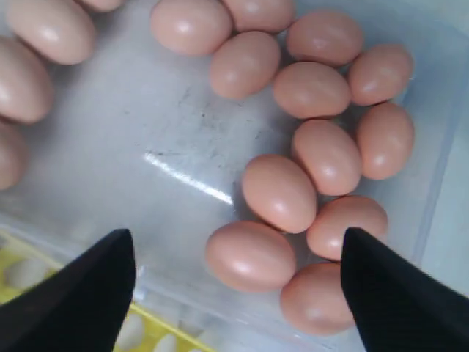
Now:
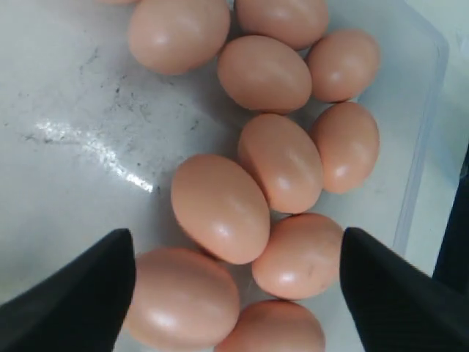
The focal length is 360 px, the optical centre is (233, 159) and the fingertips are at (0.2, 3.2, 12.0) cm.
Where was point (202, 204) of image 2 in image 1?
[263, 189]
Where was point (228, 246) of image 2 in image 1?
[284, 220]
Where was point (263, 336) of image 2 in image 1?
[314, 284]
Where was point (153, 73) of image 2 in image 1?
[227, 100]
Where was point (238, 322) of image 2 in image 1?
[296, 274]
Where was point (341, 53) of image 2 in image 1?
[375, 66]
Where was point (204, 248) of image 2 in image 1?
[267, 221]
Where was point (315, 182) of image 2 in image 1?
[354, 170]
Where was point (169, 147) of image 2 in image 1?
[240, 152]
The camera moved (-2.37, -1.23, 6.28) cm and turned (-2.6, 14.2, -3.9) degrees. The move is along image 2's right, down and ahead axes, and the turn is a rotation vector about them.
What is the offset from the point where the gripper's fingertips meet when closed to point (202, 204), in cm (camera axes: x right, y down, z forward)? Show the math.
In image 1: (263, 189)
Lens distortion: small
With the camera's turn undone = (263, 189) rotated by (2.6, -14.2, 3.9) degrees = (172, 172)
Disparity in y = 172 - 204 = -32 px
Pixels from centre = 172 - 159 = 13 px
Depth = (focal length * move down - pixels from centre * move ahead) / disparity = (360 * (-1.23) - 13 * 6.28) / (-32) = (-442.8 - 81.64) / (-32) = -524.44 / (-32) = 16.4 cm
Right of the camera = (x - centre x) * depth / focal length = (202 - 233) * 16.4 / 360 = -1.4 cm
Down from the camera = (y - centre y) * depth / focal length = (204 - 159) * 16.4 / 360 = 2.0 cm
From the fingertips = (right, down, depth) - fingertips = (-1.4, 2.0, 16.4) - (0.2, 3.2, 12.0) = (-1.6, -1.2, 4.4) cm
Between the fingers? no
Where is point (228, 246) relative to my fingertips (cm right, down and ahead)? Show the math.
In image 1: (284, 220)
Lens distortion: small
With the camera's turn undone = (284, 220) rotated by (2.6, -14.2, 3.9) degrees = (191, 203)
Disparity in y = 203 - 246 = -43 px
Pixels from centre = 203 - 159 = 44 px
Depth = (focal length * move down - pixels from centre * move ahead) / disparity = (360 * (-1.23) - 44 * 6.28) / (-43) = (-442.8 - 276.32) / (-43) = -719.12 / (-43) = 16.7 cm
Right of the camera = (x - centre x) * depth / focal length = (228 - 233) * 16.7 / 360 = -0.2 cm
Down from the camera = (y - centre y) * depth / focal length = (246 - 159) * 16.7 / 360 = 4.0 cm
From the fingertips = (right, down, depth) - fingertips = (-0.2, 4.0, 16.7) - (0.2, 3.2, 12.0) = (-0.4, 0.8, 4.7) cm
Between the fingers? no
